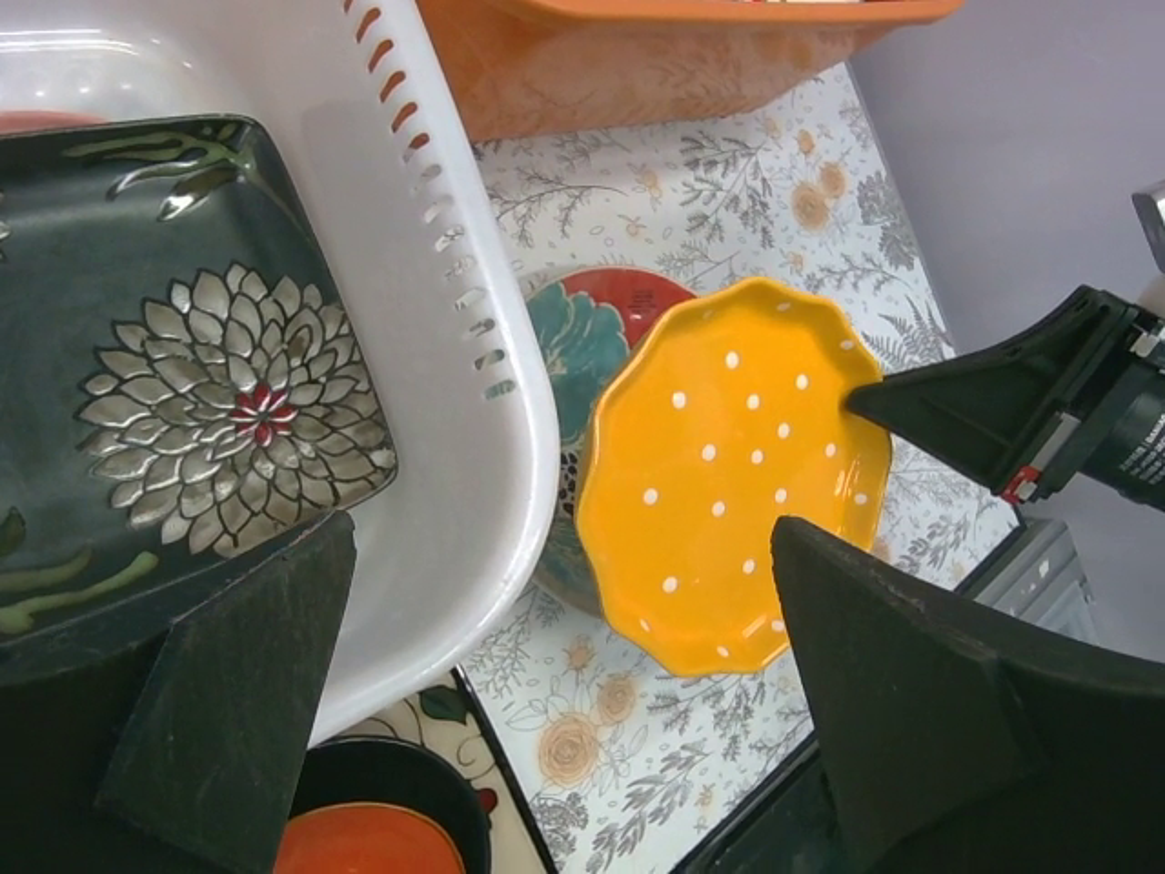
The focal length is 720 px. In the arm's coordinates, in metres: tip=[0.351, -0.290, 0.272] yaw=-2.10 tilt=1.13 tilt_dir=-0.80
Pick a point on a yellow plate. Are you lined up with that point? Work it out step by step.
Yellow plate: pixel (721, 432)
Where the gripper would land if lowered straight down: (318, 553)
Error right in the image ~ 0.158 m
Error up in the image ~ 0.059 m
Image right, in the arm's axes = (cos(yaw), sin(yaw)) = (cos(-2.10), sin(-2.10)) = (-0.505, -0.863)
Image up, in the arm's axes = (-sin(yaw), cos(yaw)) = (0.863, -0.505)
Move = error right * image right + error up * image up = 0.158 * (-0.505, -0.863) + 0.059 * (0.863, -0.505) = (-0.029, -0.166) m
Target = tip + move = (0.351, -0.290) + (-0.029, -0.166) = (0.322, -0.456) m
Length of the move = sqrt((-0.029)**2 + (-0.166)**2) = 0.169 m
Lined up (within 0.02 m)? 0.169 >= 0.02, so no
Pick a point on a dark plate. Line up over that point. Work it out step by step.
Dark plate: pixel (192, 410)
Where the gripper would land if lowered straight down: (318, 553)
Error right in the image ~ -0.065 m
Error up in the image ~ 0.062 m
Image right, in the arm's axes = (cos(yaw), sin(yaw)) = (cos(-2.10), sin(-2.10)) = (-0.505, -0.863)
Image up, in the arm's axes = (-sin(yaw), cos(yaw)) = (0.863, -0.505)
Move = error right * image right + error up * image up = -0.065 * (-0.505, -0.863) + 0.062 * (0.863, -0.505) = (0.086, 0.025) m
Target = tip + move = (0.351, -0.290) + (0.086, 0.025) = (0.437, -0.265) m
Length of the move = sqrt(0.086**2 + 0.025**2) = 0.090 m
Lined up already (within 0.02 m)? 0.090 >= 0.02, so no
